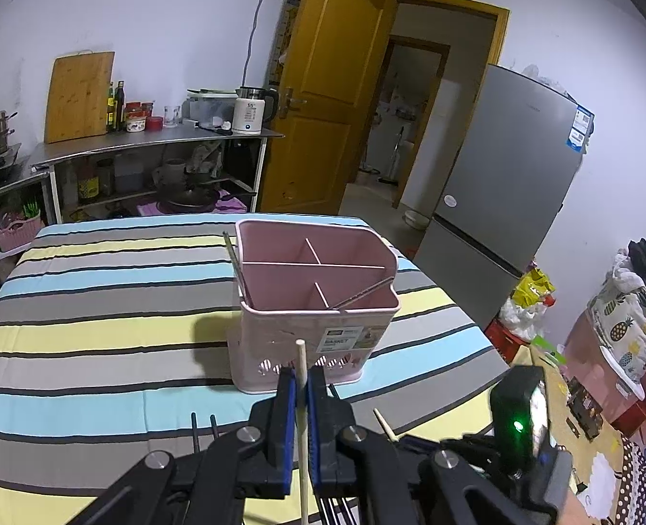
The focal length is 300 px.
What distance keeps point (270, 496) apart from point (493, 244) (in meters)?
1.282

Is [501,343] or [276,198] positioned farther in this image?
[276,198]

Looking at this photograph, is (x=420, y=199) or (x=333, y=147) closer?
(x=333, y=147)

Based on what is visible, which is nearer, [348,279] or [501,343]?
[348,279]

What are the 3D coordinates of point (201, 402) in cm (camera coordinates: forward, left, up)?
(23.9, 11.4, -13.0)

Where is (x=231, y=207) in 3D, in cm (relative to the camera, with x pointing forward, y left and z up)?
(146.8, 46.4, 29.3)

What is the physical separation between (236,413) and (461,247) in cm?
119.0

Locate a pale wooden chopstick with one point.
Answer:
(301, 353)

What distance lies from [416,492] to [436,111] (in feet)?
10.669

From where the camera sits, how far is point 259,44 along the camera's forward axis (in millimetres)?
1431

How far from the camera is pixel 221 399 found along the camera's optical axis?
0.248 m

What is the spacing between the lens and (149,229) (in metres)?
0.476

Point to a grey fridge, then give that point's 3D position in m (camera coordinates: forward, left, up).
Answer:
[511,180], at (0.984, -0.754, 0.349)

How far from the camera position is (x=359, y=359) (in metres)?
0.296

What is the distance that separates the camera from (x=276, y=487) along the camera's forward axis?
0.194ft

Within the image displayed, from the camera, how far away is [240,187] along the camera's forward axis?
1590 millimetres

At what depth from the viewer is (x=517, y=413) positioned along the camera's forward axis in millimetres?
134

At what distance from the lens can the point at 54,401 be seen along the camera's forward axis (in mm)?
172

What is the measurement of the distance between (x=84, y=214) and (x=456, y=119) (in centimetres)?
308.6
